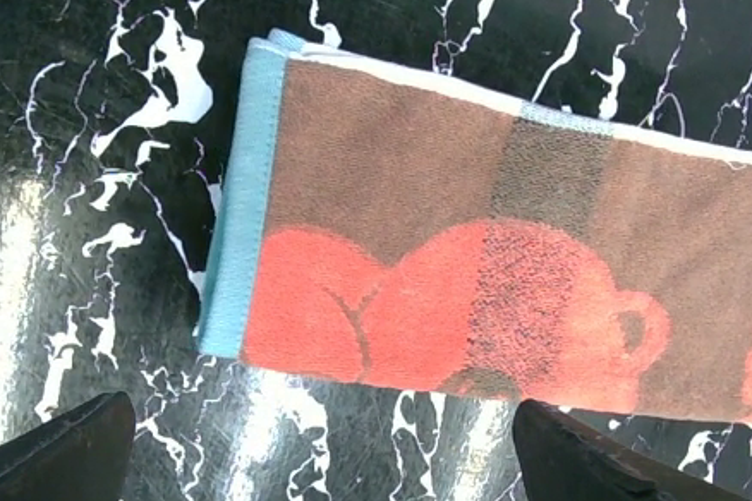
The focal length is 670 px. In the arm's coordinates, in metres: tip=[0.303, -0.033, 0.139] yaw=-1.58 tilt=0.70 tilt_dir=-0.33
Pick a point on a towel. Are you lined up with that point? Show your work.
Towel: at (430, 232)
Spot straight below the gripper: (252, 317)
Gap right in the picture ≈ 0.077 m
Gap up in the picture ≈ 0.031 m
Picture right, in the arm's axes = (cos(yaw), sin(yaw)) = (cos(-1.58), sin(-1.58)) = (-0.009, -1.000)
Picture up, in the arm's axes = (-sin(yaw), cos(yaw)) = (1.000, -0.009)
Move = gap right · picture right + gap up · picture up = 0.077 · (-0.009, -1.000) + 0.031 · (1.000, -0.009) = (0.030, -0.077) m
Goal = tip + move = (0.303, -0.033) + (0.030, -0.077) = (0.333, -0.110) m
Distance to move = √(0.030² + (-0.077)²) = 0.083 m
Lined up (within 0.02 m)? 0.083 ≥ 0.02, so no
